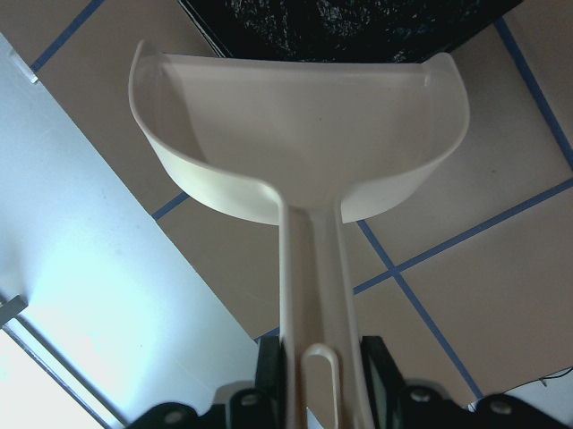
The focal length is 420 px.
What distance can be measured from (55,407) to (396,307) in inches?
77.83

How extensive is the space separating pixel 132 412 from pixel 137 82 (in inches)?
77.94

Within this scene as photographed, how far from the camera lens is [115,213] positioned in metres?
1.470

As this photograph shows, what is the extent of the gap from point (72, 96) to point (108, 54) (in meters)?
0.076

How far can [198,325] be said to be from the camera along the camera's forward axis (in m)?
1.591

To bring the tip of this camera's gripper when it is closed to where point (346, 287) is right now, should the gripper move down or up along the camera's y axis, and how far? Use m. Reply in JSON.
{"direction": "up", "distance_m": 0.031}

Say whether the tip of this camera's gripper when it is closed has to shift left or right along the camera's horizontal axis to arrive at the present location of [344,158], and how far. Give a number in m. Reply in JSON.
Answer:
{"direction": "right", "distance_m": 0.025}

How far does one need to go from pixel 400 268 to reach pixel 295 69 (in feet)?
1.085

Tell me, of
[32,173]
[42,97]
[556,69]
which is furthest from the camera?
[32,173]

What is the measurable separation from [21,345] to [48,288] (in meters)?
0.362

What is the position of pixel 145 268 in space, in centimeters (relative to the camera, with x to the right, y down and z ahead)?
(-52.9, 19.4, 153.3)

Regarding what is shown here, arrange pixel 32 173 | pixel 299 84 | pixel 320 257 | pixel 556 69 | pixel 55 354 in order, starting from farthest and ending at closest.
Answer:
pixel 55 354, pixel 32 173, pixel 556 69, pixel 299 84, pixel 320 257

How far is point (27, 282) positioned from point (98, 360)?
1.433 feet

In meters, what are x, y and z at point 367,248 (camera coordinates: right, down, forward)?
(0.102, 0.042, 0.537)

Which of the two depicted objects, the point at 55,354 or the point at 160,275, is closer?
the point at 160,275

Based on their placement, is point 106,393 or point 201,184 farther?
point 106,393

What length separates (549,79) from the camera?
0.434 metres

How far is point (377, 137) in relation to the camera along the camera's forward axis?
0.284m

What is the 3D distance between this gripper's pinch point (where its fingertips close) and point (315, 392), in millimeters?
132

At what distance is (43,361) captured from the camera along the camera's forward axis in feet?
5.956

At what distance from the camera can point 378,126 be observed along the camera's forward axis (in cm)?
28.7

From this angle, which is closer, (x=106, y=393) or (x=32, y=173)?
(x=32, y=173)

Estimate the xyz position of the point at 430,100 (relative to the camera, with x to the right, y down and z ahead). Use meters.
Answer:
(0.101, -0.083, 0.296)

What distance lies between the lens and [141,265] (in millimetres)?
1534

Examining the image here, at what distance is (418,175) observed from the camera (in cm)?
20.5

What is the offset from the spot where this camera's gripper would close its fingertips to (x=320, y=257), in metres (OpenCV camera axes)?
(0.001, -0.040, 0.011)

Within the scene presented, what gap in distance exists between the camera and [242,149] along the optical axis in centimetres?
27.4
